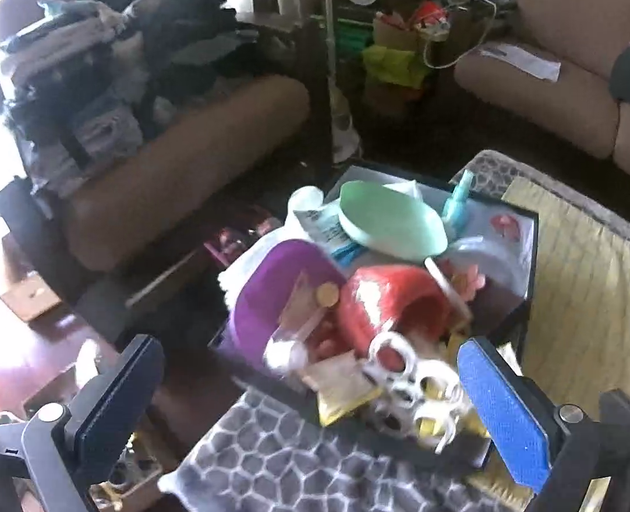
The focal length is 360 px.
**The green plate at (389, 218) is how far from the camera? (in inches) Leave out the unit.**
16.2

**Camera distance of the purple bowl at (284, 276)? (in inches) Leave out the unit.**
12.9

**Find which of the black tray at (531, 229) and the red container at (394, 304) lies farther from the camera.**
black tray

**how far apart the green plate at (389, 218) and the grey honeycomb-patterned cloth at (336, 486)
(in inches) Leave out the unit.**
12.4

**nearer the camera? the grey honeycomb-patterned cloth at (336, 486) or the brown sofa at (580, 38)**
grey honeycomb-patterned cloth

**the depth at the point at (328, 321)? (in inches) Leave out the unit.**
13.4

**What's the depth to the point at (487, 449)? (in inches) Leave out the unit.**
10.3

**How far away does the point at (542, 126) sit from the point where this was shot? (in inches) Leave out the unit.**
37.7

